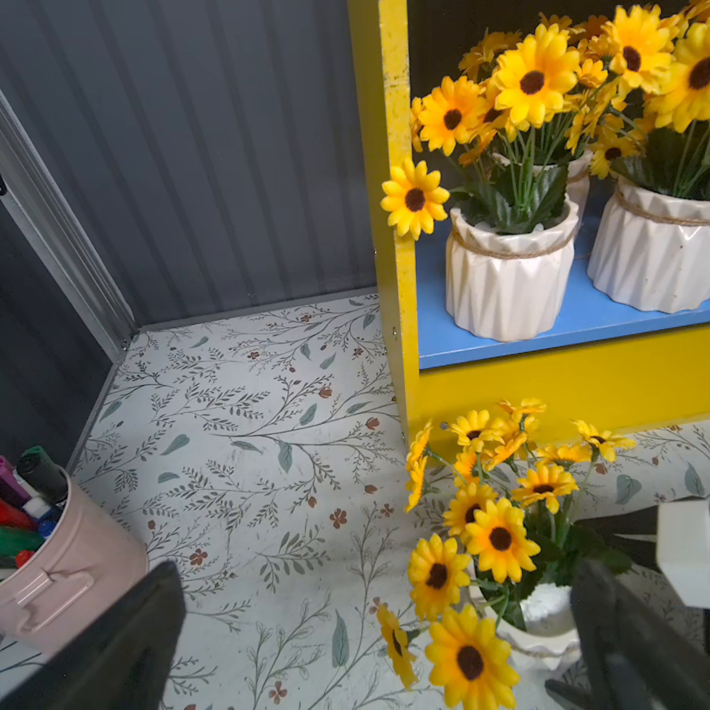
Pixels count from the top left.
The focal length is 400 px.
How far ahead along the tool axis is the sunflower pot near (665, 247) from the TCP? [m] around 0.214 m
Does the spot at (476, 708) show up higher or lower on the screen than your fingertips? lower
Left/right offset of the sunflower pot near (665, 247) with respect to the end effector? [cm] 20.1 cm right
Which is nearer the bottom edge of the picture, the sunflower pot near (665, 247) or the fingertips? the fingertips
